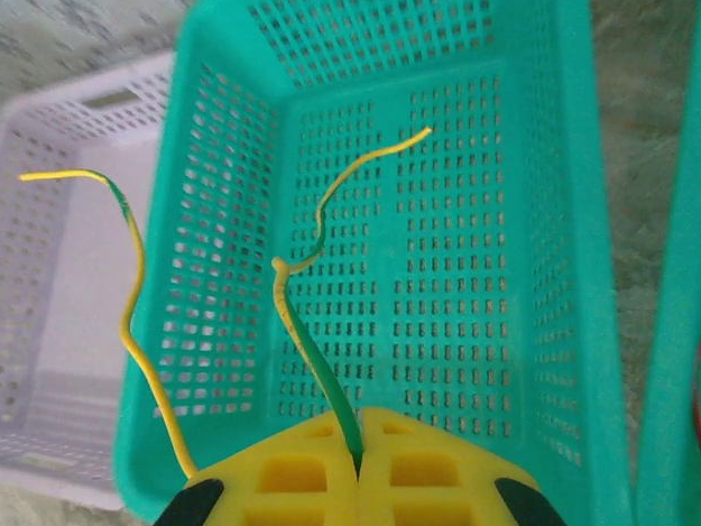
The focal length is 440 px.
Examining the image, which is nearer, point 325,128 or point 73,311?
point 325,128

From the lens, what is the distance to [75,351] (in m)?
0.435

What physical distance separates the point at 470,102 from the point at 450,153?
0.141 ft

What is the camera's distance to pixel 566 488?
187mm

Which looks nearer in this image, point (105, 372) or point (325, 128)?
point (325, 128)

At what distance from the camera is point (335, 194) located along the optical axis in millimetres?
353

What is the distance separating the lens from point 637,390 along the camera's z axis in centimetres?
24.7

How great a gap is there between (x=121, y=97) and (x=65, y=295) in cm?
21.5

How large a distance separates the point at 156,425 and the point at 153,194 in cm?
14.7

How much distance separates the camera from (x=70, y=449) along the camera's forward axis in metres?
0.379

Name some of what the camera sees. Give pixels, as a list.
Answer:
- yellow-and-green cable (320, 230)

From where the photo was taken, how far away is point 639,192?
269 millimetres

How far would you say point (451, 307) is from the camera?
0.296 meters

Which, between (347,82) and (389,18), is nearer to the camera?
(389,18)

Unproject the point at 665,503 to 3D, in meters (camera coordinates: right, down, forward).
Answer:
(0.110, 0.084, 0.151)

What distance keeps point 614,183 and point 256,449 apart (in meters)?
0.285

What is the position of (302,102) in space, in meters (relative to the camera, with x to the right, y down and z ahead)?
(-0.042, -0.141, 0.384)

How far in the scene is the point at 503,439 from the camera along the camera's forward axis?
265mm
